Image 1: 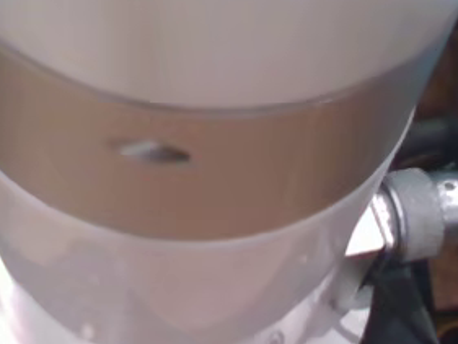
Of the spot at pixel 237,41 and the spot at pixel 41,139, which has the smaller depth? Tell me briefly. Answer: Should be the spot at pixel 237,41.
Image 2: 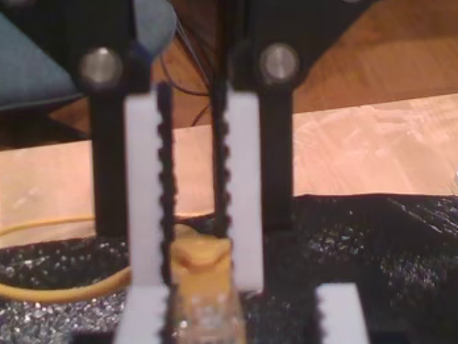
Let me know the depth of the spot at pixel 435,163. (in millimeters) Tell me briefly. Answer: Roughly 669mm from the viewpoint.
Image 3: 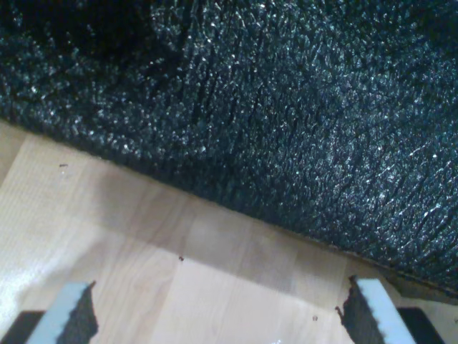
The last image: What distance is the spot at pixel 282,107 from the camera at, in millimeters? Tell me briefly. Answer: The depth is 251mm.
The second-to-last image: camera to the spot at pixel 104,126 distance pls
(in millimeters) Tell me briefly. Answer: It's about 146mm away.
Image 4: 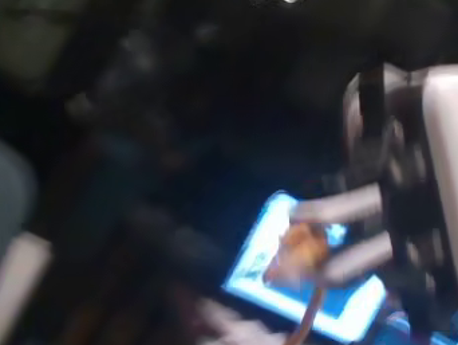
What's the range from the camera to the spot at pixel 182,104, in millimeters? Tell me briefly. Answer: The depth is 2557mm.
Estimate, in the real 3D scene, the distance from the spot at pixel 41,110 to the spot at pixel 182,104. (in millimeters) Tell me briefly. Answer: They're about 430mm apart.
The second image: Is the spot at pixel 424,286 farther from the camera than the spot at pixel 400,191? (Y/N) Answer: N
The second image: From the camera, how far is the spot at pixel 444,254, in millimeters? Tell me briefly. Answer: Around 511mm.
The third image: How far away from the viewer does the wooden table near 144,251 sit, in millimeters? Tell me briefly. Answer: The wooden table near 144,251 sits about 302mm away.
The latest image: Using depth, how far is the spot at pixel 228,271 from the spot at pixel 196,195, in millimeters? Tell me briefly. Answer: Close to 307mm.
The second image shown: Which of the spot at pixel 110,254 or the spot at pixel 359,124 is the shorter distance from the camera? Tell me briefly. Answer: the spot at pixel 110,254
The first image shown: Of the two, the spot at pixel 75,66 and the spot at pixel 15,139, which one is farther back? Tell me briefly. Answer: The more distant is the spot at pixel 15,139.
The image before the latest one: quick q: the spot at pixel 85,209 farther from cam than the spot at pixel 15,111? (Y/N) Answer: Y
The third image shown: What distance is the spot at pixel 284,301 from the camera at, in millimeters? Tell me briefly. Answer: 326mm, roughly.
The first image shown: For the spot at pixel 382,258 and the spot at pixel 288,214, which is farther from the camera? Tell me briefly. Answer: The spot at pixel 382,258 sits farther back.
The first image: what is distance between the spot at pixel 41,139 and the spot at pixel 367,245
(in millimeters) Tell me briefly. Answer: Roughly 116mm.
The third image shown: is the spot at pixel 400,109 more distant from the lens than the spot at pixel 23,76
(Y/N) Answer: Y
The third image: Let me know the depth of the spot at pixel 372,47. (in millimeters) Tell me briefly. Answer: Close to 281mm.
